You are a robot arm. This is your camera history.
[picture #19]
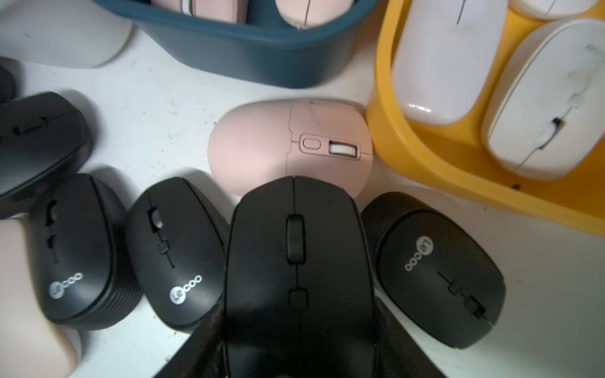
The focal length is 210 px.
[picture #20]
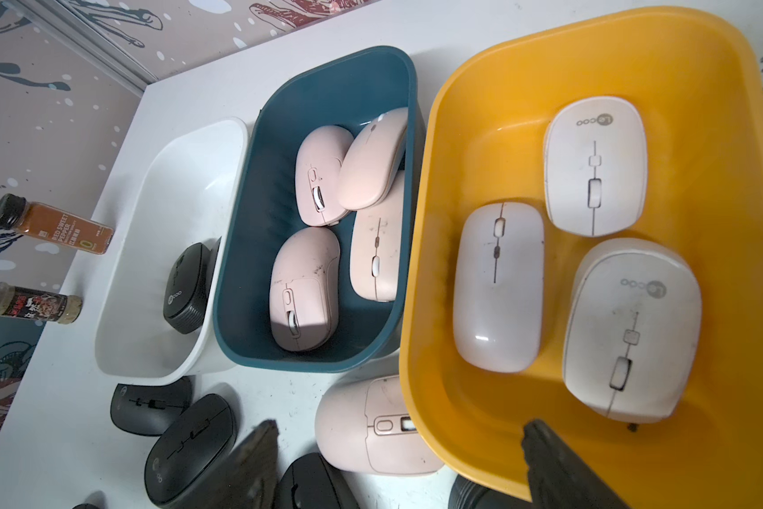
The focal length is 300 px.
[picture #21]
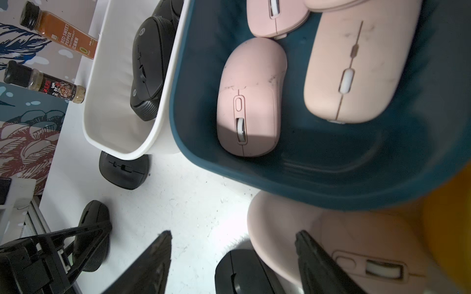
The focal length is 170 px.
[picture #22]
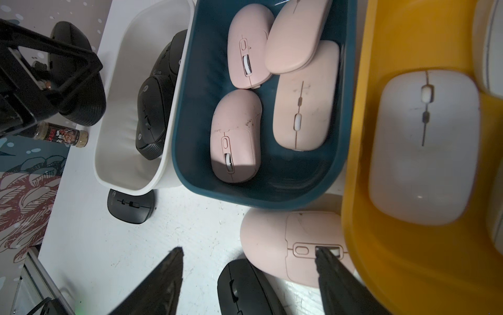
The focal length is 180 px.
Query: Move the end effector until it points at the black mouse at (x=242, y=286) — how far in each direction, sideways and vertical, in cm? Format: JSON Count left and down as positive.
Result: {"left_cm": 0.8, "down_cm": 9.6}
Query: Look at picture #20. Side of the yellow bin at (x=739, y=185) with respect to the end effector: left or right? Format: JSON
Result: {"result": "right"}
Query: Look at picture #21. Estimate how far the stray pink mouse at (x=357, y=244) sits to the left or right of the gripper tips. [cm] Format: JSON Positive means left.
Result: {"left_cm": -6.9}
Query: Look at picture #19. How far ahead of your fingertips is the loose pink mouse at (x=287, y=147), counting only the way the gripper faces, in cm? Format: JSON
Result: {"result_cm": 5.2}
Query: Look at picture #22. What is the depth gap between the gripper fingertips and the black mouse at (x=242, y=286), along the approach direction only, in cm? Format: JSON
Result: {"result_cm": 3.8}
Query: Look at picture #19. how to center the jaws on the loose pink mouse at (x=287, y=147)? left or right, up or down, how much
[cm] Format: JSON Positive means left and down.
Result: {"left_cm": 0.8, "down_cm": -5.3}
